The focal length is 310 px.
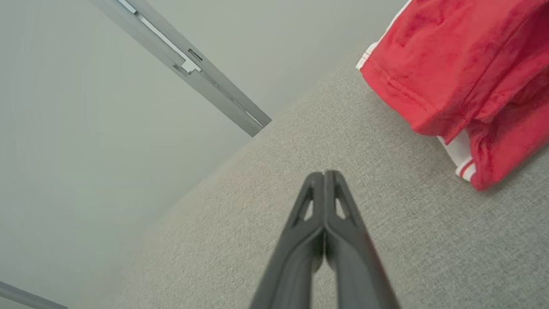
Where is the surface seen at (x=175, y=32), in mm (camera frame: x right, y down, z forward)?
(-186, -231, 604)

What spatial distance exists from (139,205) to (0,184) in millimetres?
292

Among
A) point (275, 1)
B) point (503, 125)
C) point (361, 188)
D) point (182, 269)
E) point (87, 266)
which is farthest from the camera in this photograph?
point (87, 266)

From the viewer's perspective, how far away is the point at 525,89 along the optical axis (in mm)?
152

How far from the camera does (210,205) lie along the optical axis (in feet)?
1.326

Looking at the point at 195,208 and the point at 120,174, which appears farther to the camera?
the point at 120,174

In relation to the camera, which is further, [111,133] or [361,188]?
[111,133]

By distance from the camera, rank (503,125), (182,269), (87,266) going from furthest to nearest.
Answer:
(87,266), (182,269), (503,125)

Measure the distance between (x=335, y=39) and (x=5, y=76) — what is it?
2.085 feet

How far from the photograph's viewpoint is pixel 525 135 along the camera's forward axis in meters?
0.150

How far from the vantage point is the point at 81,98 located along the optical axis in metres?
0.649

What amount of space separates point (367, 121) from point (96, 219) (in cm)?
77.3

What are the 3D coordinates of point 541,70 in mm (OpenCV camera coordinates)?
(143, -45, 145)

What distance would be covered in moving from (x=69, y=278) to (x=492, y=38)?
1.104 metres

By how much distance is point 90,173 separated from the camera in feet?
2.423

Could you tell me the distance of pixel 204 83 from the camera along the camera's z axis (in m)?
0.652

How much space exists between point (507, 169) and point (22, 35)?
75.2 cm

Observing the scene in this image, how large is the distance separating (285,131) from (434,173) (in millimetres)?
216

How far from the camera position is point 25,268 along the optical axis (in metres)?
0.886

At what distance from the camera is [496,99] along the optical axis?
5.77 inches

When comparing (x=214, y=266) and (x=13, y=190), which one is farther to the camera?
(x=13, y=190)

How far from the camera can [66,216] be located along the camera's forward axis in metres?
0.798

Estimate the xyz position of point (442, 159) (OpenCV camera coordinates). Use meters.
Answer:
(0.113, 0.003, 0.195)
